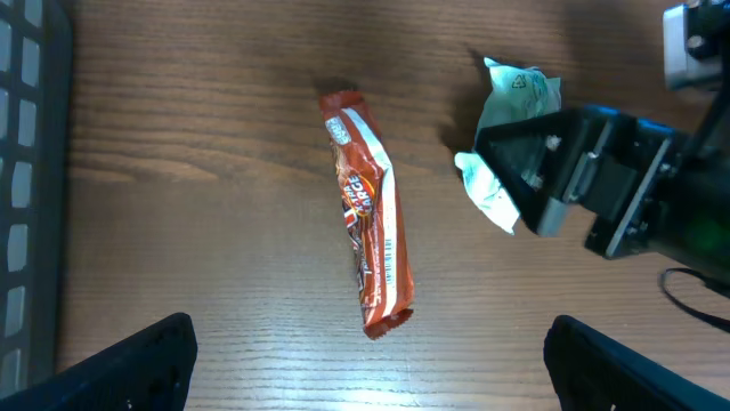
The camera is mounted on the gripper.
Q: Work out how far the gripper fingertips are from the slim orange-red snack wrapper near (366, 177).
A: 17.1 centimetres
